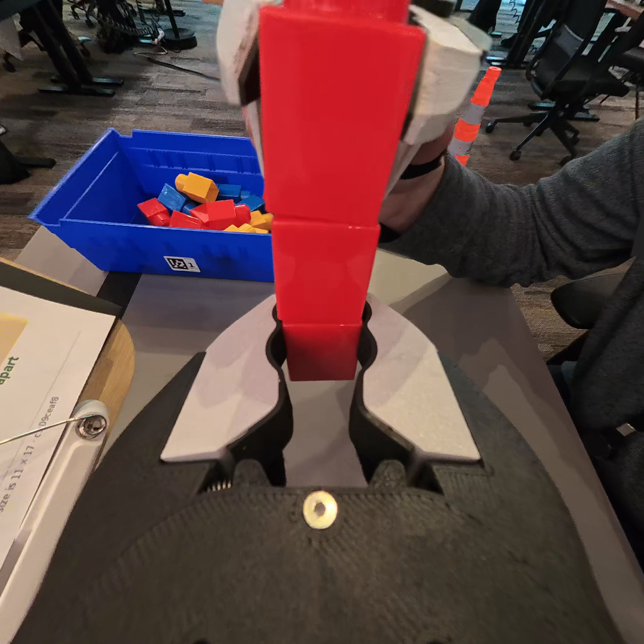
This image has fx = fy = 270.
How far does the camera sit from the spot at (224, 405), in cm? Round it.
about 7 cm
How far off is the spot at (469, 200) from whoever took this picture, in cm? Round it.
about 28 cm
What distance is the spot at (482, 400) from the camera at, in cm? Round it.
about 7 cm
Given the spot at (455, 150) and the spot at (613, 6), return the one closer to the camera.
the spot at (455, 150)
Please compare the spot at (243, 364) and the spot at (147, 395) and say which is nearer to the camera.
the spot at (243, 364)
